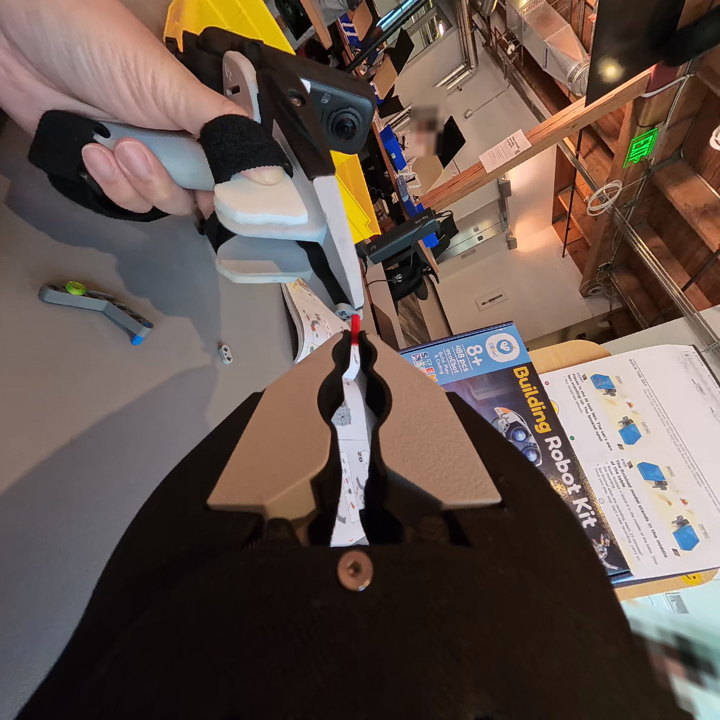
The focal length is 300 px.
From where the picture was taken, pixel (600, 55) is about 241 cm away.
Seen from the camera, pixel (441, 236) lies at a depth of 299 cm.
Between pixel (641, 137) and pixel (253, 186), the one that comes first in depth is pixel (253, 186).
